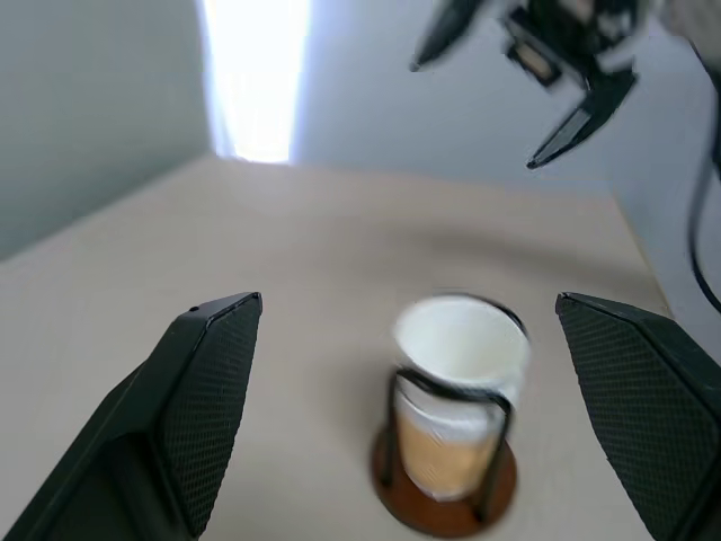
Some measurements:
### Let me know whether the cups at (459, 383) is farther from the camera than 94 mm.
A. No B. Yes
B

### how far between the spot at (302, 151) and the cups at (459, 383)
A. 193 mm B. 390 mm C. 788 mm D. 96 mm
C

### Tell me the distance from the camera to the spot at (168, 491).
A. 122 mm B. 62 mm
B

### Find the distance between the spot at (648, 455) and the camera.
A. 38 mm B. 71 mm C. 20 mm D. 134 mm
B

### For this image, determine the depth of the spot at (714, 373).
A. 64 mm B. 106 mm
A

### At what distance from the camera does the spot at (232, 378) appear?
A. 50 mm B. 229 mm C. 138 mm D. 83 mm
D

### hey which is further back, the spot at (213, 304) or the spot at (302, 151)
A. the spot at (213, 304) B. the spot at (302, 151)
B

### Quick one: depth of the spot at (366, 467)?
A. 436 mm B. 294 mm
B

